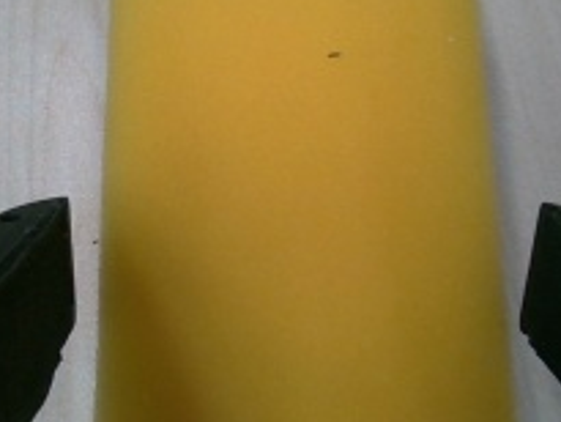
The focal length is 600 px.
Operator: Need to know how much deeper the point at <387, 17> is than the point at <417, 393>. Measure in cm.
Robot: 2.4cm
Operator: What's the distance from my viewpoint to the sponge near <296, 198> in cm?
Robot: 8.6cm
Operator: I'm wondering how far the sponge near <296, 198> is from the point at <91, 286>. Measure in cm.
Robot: 6.7cm
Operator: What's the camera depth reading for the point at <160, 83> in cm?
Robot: 10.5cm
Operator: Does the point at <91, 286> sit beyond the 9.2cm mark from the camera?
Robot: yes
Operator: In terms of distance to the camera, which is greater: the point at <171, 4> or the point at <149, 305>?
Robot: the point at <171, 4>
